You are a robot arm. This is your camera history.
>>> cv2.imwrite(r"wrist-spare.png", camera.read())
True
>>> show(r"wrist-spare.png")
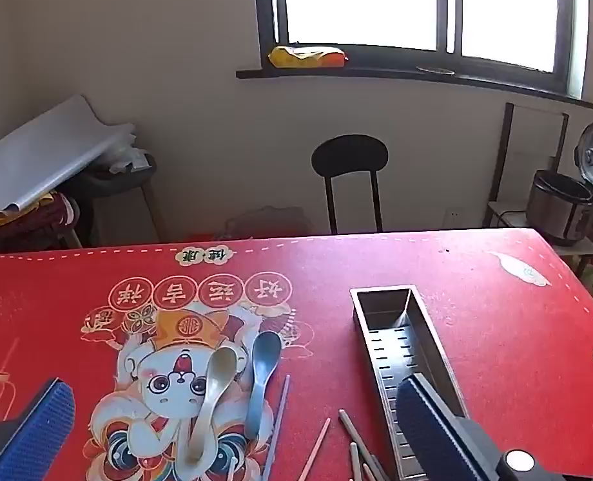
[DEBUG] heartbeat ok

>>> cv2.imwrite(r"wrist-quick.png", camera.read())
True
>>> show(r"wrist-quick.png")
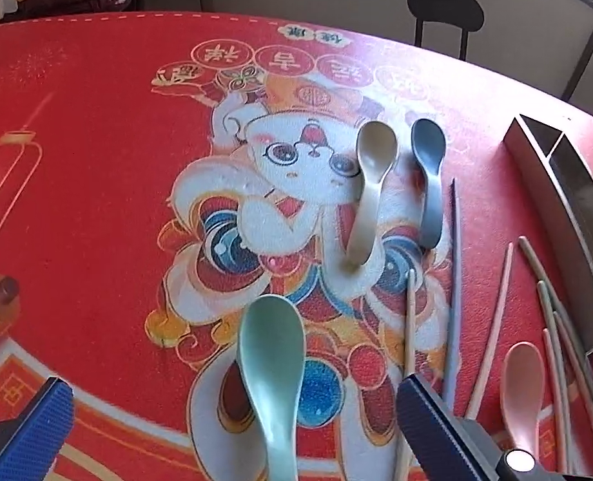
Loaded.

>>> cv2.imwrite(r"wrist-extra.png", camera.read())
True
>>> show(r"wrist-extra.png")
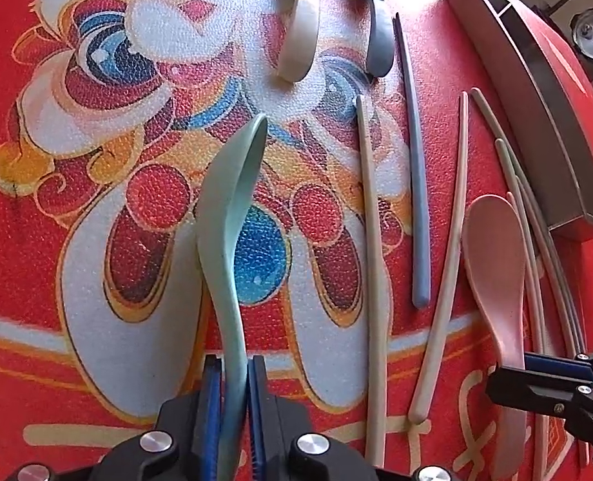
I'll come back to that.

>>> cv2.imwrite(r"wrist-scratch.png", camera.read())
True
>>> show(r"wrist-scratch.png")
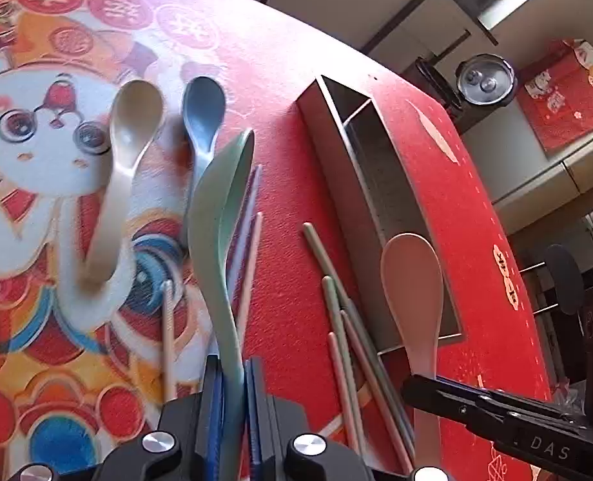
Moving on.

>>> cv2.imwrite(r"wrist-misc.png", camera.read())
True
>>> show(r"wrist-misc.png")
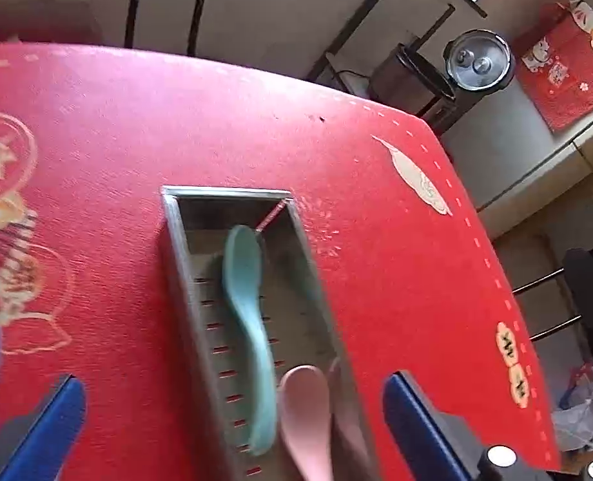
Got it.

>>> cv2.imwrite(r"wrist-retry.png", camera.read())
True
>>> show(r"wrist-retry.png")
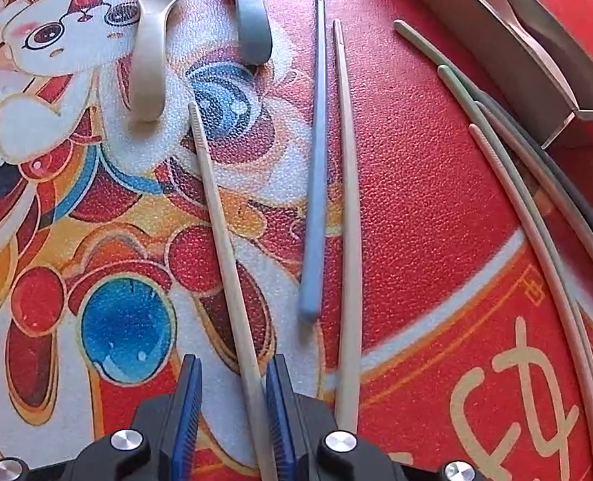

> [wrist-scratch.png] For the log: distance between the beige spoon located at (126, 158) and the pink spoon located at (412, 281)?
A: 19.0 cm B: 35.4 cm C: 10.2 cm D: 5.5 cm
A
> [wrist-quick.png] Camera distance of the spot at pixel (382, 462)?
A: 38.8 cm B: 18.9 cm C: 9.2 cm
B
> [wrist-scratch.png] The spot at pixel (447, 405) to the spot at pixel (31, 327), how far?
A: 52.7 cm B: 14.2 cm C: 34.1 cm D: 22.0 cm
D
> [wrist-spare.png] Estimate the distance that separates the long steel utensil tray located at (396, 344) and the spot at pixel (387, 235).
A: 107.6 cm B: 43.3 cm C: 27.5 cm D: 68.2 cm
C
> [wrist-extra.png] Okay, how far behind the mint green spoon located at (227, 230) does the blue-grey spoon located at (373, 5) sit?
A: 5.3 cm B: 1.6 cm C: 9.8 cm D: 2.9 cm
C
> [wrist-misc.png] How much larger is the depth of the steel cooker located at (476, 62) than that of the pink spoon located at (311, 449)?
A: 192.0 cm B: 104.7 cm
B
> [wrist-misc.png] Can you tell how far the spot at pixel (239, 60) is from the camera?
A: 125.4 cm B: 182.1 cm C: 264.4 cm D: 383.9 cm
A
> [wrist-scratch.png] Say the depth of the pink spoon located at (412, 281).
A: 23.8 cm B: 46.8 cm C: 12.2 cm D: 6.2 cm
A
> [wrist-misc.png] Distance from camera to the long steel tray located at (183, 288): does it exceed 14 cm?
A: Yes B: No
A
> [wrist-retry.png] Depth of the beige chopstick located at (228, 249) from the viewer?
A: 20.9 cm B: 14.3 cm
B
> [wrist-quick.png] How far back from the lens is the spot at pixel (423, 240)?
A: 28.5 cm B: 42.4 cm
A
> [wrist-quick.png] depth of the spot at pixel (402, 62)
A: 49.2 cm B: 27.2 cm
A
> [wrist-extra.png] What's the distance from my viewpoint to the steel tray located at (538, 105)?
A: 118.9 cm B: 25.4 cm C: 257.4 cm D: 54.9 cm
B
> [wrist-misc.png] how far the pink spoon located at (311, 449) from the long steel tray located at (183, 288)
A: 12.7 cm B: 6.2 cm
A
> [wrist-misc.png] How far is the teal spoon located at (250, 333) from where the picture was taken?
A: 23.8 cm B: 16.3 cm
A
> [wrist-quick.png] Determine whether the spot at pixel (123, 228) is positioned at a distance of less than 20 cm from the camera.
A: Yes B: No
B
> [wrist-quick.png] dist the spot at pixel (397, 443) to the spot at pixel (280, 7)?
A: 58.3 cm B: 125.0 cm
B
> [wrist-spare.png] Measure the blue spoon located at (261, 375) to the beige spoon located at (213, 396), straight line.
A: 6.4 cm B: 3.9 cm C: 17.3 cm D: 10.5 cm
A
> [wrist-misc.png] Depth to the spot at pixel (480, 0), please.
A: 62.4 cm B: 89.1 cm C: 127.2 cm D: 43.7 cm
C
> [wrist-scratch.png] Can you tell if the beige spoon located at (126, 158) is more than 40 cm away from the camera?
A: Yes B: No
B
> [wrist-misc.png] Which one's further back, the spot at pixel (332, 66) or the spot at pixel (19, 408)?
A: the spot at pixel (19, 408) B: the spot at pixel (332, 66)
B
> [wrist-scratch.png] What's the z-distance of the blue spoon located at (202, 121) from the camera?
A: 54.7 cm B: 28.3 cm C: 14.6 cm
B
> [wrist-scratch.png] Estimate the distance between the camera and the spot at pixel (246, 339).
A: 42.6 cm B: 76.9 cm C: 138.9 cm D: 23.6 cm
D
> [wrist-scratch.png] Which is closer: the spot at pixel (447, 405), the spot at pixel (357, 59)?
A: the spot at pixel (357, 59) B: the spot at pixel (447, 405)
B
